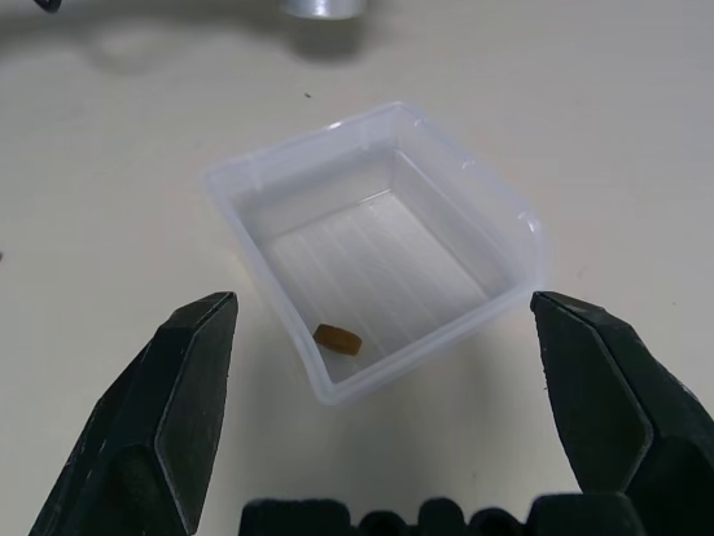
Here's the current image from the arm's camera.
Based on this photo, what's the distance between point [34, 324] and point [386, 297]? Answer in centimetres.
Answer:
approx. 14.5 cm
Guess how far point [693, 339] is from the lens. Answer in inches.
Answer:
approx. 8.1 in
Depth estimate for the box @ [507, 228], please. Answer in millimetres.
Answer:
approx. 238 mm
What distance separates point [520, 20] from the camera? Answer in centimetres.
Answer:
approx. 39.0 cm
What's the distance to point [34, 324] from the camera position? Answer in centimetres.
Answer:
approx. 20.4 cm
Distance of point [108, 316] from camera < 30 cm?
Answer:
yep
